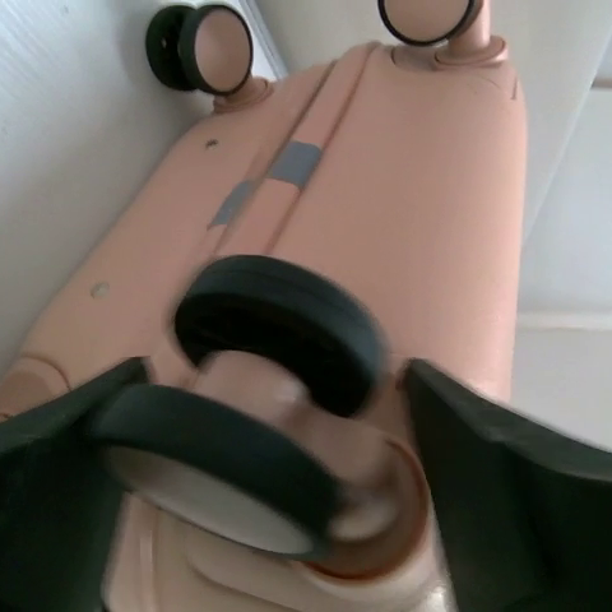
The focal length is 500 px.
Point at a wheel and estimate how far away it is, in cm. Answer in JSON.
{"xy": [274, 338], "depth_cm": 11.1}
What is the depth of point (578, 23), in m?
0.43
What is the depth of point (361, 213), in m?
0.22
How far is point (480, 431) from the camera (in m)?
0.09
